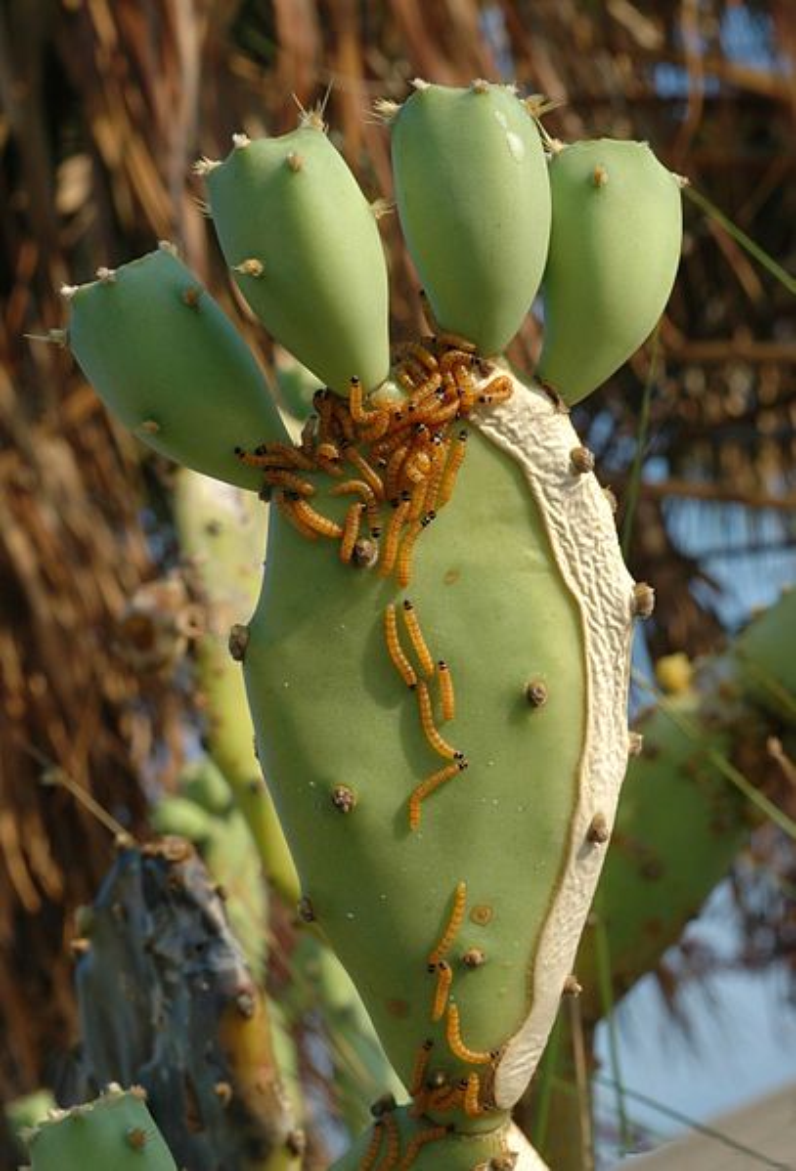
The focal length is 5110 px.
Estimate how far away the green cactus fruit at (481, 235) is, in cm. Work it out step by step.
Edge pixels: (466, 86), (492, 356)
Physical size ~ 7.2 cm
Size in pixels = sqrt((492 - 466)**2 + (356 - 86)**2) = 271 px
Depth = focal length * physical size / size in pixels = 5110 * 7.2 / 271 = 135.8 cm
